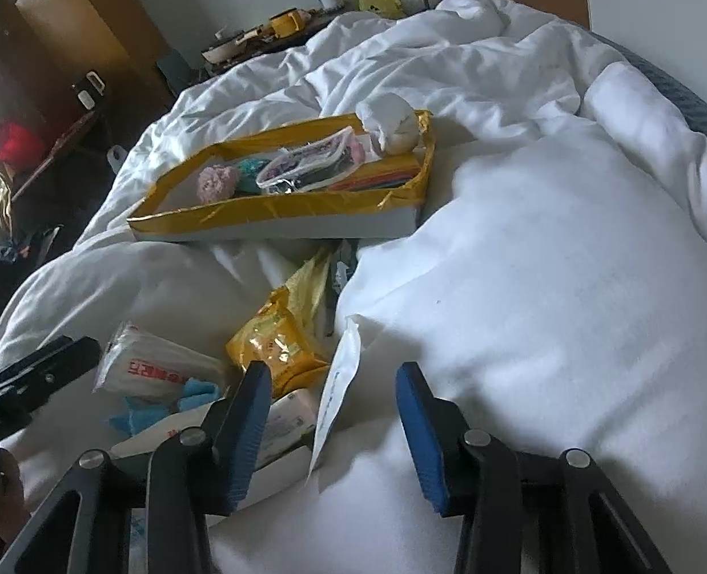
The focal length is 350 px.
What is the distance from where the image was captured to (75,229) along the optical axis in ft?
4.45

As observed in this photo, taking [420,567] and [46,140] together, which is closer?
[420,567]

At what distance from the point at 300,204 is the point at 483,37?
1.840ft

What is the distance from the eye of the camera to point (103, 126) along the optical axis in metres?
1.46

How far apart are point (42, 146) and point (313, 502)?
226.1 centimetres

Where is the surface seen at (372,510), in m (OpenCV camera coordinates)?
(0.009, 0.088, 0.118)

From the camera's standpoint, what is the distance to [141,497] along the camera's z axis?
5.9cm

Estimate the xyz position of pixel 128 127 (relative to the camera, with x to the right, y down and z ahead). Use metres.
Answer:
(-1.375, -0.987, 1.679)

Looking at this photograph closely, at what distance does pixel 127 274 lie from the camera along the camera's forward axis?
0.27 meters

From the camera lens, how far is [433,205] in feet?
0.78

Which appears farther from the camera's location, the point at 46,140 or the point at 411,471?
the point at 46,140

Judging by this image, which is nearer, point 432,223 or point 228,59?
point 432,223

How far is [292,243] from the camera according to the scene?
31.5cm

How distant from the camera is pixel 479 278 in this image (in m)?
0.15

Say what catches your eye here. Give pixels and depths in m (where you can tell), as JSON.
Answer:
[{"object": "yellow packet", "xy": [277, 342], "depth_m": 0.220}, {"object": "wooden cabinet", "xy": [86, 16]}, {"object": "clear patterned pouch", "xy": [306, 159]}, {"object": "blue cloth", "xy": [155, 408], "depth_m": 0.196}, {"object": "thin white packet", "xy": [337, 388]}, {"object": "white rolled cloth", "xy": [392, 122], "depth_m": 0.256}]

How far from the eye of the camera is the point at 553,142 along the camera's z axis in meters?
0.21

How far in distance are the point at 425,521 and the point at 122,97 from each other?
2.44 m

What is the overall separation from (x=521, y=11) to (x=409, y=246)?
31.22 inches
